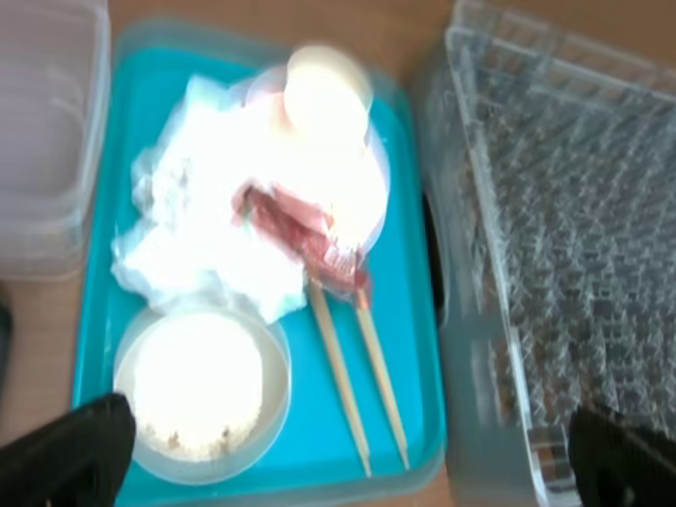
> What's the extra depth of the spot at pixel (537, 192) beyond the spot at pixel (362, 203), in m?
0.076 meters
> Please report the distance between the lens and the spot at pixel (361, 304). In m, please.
0.415 meters
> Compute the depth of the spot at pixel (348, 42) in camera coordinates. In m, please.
0.566 meters
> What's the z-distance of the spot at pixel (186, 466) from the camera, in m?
0.327 meters
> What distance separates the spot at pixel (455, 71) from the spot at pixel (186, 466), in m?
0.434 meters
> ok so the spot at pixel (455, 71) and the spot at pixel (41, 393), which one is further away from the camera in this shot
the spot at pixel (455, 71)
